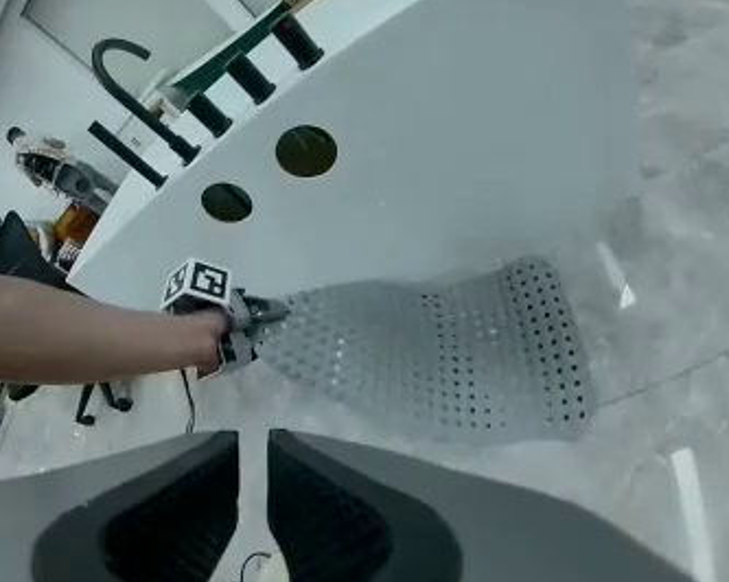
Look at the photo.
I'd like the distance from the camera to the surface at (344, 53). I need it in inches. 16.6 inches
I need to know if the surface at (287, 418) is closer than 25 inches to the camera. No
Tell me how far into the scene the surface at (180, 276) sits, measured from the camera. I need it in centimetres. 40.2 centimetres
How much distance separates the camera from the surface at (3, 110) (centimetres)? 211.7 centimetres
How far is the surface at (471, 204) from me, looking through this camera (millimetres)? 673 millimetres
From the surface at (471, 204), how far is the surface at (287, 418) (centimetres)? 67.1 centimetres
